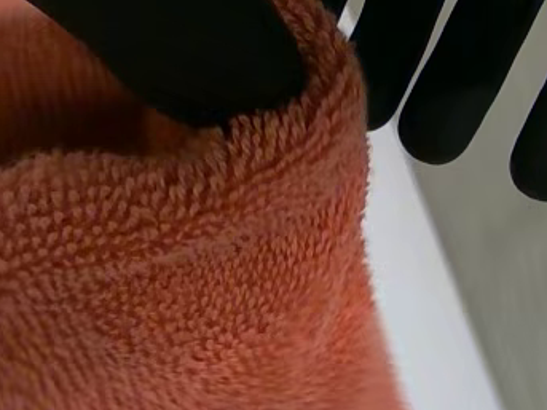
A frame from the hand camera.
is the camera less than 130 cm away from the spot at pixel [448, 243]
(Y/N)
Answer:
Y
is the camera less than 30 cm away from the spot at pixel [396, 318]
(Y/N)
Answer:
N
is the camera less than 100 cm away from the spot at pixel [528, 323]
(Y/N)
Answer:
Y
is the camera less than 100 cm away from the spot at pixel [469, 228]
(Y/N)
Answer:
Y
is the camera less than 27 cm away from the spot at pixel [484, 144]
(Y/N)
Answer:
N
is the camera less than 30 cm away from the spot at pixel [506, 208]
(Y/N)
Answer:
N
